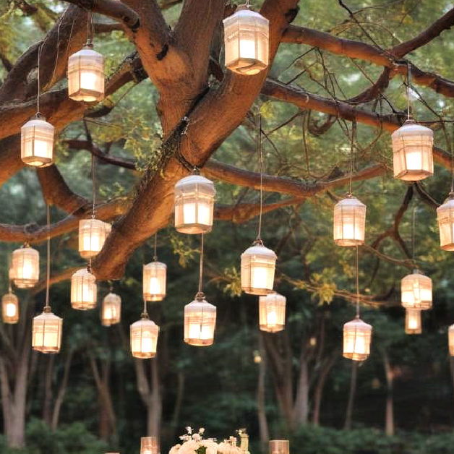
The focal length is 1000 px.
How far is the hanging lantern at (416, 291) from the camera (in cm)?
884.4
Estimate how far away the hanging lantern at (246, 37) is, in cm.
554.7
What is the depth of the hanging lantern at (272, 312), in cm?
765.6
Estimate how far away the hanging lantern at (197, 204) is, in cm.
597.3
